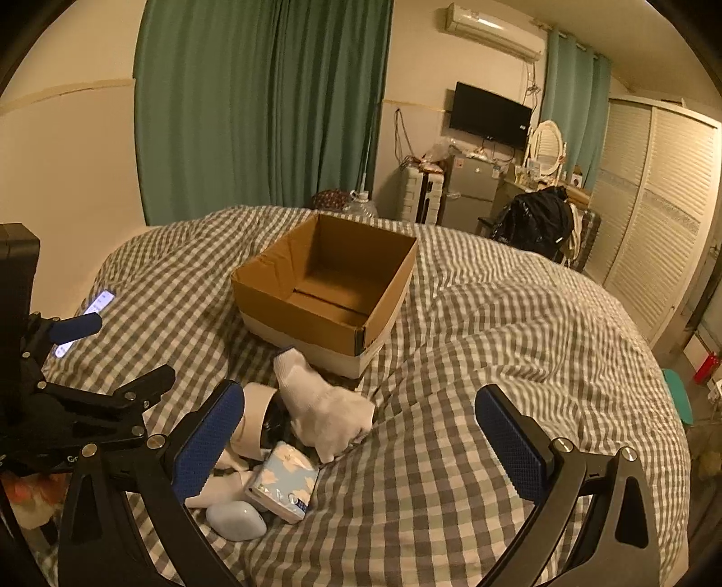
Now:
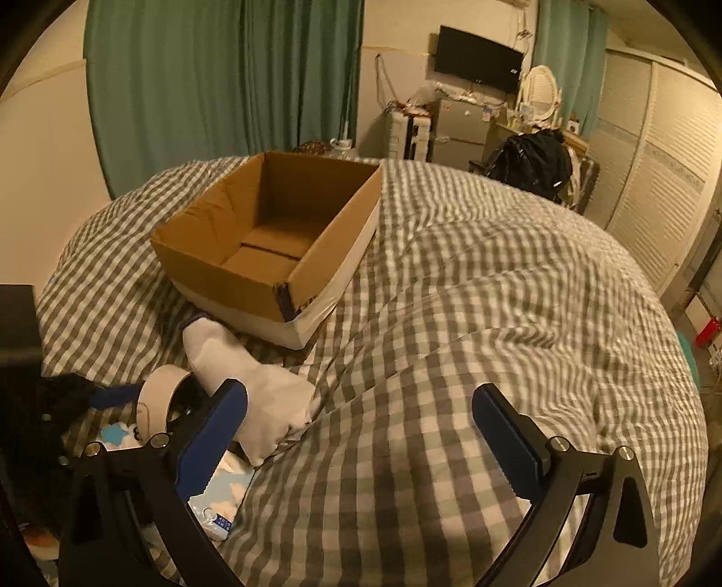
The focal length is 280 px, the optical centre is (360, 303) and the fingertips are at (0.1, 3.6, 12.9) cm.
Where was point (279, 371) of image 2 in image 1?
[348, 391]
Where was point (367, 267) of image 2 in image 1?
[402, 319]
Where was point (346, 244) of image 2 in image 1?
[395, 301]
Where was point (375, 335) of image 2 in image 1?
[412, 370]
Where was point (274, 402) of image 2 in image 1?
[349, 412]
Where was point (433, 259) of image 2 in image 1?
[453, 314]
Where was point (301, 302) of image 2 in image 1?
[367, 343]
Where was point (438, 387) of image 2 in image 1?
[463, 400]
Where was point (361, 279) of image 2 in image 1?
[397, 328]
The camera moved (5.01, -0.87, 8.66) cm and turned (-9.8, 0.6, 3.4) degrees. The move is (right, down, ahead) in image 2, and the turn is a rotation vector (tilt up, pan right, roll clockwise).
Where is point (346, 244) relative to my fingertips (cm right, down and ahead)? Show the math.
Match in image 1: (395, 301)
Lens distortion: small
Without the rotation = (395, 301) rotated by (9.8, -0.6, -3.4) degrees = (391, 251)
Parallax in x = 391 − 346 = 45 px
Pixels from centre = 391 − 360 = 31 px
Depth = (focal length × move right − pixels from centre × move ahead) / parallax = (280 × 5.01 − 31 × 8.66) / 45 = (1402.8 − 268.46) / 45 = 1134.34 / 45 = 25.2 cm
Right of the camera = (x − centre x) × depth / focal length = (346 − 360) × 25.2 / 280 = -1.3 cm
Down from the camera = (y − centre y) × depth / focal length = (244 − 303) × 25.2 / 280 = -5.3 cm
Offset = (right, down, depth) − fingertips = (-1.3, -5.3, 25.2) − (0.1, 3.6, 12.9) = (-1.4, -8.9, 12.3) cm
Would closing now pinch that exact spot? no
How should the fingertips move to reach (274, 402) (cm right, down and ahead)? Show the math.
Match in image 1: (349, 412)
Lens distortion: too large to triangulate
Depth by eye ≈ 17.5 cm
Right of the camera ≈ -5.9 cm
Down from the camera ≈ 6.8 cm
Offset = (right, down, depth) − fingertips = (-5.9, 6.8, 17.5) − (0.1, 3.6, 12.9) = (-6.0, 3.2, 4.6) cm
Would closing now pinch that exact spot? no
